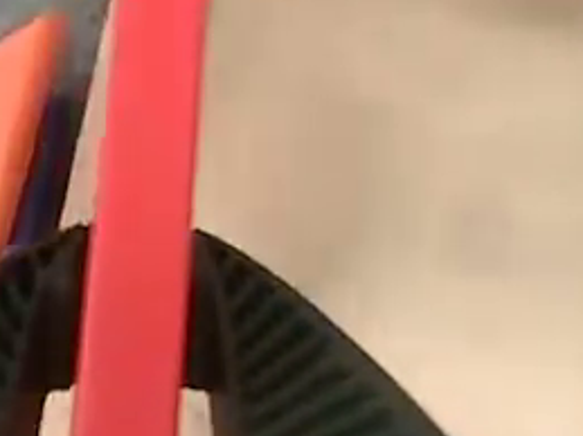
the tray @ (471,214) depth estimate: 15 centimeters.
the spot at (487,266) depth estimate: 16 centimeters.
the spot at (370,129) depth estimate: 15 centimeters.
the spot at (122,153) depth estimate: 11 centimeters.
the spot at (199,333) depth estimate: 11 centimeters.
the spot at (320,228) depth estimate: 15 centimeters.
